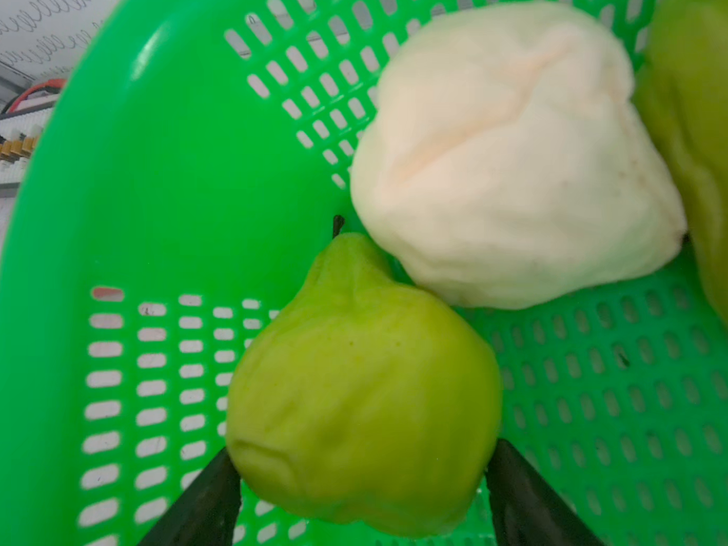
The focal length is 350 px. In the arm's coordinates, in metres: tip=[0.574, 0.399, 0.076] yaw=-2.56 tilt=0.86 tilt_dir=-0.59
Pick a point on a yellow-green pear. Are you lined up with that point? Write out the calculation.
Yellow-green pear: at (363, 406)
Going straight down, the gripper lands at: (362, 462)
Error right in the image ≈ 0.011 m
Error up in the image ≈ 0.014 m
Image right, in the arm's axes = (cos(yaw), sin(yaw)) = (cos(-2.56), sin(-2.56)) = (-0.836, -0.549)
Image up, in the arm's axes = (-sin(yaw), cos(yaw)) = (0.549, -0.836)
Move = error right · image right + error up · image up = 0.011 · (-0.836, -0.549) + 0.014 · (0.549, -0.836) = (-0.002, -0.018) m
New position = tip + move = (0.574, 0.399) + (-0.002, -0.018) = (0.572, 0.381) m
Length of the move = √((-0.002)² + (-0.018)²) = 0.018 m
Lined up (within 0.02 m)? 0.018 < 0.02, so yes
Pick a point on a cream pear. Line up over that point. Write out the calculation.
Cream pear: at (510, 159)
Going straight down, the gripper lands at: (362, 462)
Error right in the image ≈ 0.044 m
Error up in the image ≈ 0.060 m
Image right, in the arm's axes = (cos(yaw), sin(yaw)) = (cos(-2.56), sin(-2.56)) = (-0.836, -0.549)
Image up, in the arm's axes = (-sin(yaw), cos(yaw)) = (0.549, -0.836)
Move = error right · image right + error up · image up = 0.044 · (-0.836, -0.549) + 0.060 · (0.549, -0.836) = (-0.004, -0.074) m
New position = tip + move = (0.574, 0.399) + (-0.004, -0.074) = (0.570, 0.325) m
Length of the move = √((-0.004)² + (-0.074)²) = 0.074 m
Lined up before moving (within 0.02 m)? 0.074 ≥ 0.02, so no
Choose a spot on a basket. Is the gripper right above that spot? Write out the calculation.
Basket: at (133, 225)
Going straight down, the gripper lands at: (362, 462)
Error right in the image ≈ -0.060 m
Error up in the image ≈ 0.060 m
Image right, in the arm's axes = (cos(yaw), sin(yaw)) = (cos(-2.56), sin(-2.56)) = (-0.836, -0.549)
Image up, in the arm's axes = (-sin(yaw), cos(yaw)) = (0.549, -0.836)
Move = error right · image right + error up · image up = -0.060 · (-0.836, -0.549) + 0.060 · (0.549, -0.836) = (0.083, -0.017) m
New position = tip + move = (0.574, 0.399) + (0.083, -0.017) = (0.657, 0.382) m
Length of the move = √(0.083² + (-0.017)²) = 0.085 m
Lined up (within 0.02 m)? 0.085 ≥ 0.02, so no
